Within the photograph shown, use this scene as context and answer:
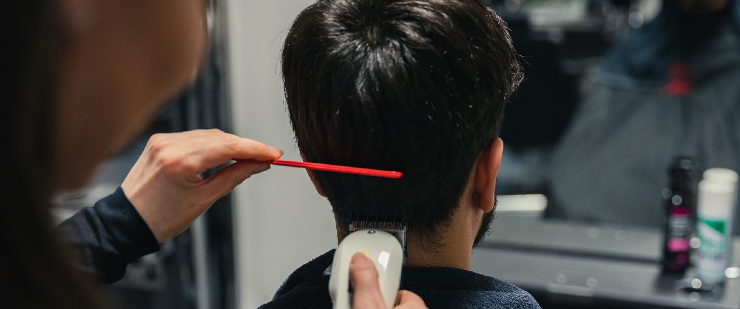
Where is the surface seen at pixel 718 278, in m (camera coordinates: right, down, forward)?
(0.73, 0.26, 1.21)

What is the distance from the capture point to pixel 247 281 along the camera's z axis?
148 centimetres

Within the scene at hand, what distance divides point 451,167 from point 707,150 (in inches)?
42.3

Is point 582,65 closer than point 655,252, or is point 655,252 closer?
point 655,252

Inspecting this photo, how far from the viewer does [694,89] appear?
1449mm

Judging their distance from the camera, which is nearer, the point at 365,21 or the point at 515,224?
the point at 365,21

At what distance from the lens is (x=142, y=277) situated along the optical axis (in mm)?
1553

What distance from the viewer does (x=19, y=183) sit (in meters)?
0.27

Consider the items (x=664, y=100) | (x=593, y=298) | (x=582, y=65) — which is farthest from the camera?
(x=582, y=65)

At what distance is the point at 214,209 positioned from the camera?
1419 millimetres

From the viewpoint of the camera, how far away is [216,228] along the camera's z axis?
4.70 ft

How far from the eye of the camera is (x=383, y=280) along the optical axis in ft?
1.78

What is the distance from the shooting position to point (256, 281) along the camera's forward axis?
57.9 inches

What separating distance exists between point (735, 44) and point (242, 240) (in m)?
1.30

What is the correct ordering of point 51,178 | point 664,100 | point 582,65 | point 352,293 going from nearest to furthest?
point 51,178 → point 352,293 → point 664,100 → point 582,65

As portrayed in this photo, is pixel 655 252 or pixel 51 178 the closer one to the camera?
pixel 51 178

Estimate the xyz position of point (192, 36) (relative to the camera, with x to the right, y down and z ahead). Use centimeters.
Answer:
(-12, -8, 38)

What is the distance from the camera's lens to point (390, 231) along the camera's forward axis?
2.00ft

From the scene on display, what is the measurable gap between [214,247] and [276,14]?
1.97ft

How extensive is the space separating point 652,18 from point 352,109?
1.22m

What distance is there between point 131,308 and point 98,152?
4.51ft

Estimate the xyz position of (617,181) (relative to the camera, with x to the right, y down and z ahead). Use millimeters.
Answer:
(643, 71, 1497)

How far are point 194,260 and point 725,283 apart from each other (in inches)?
48.3
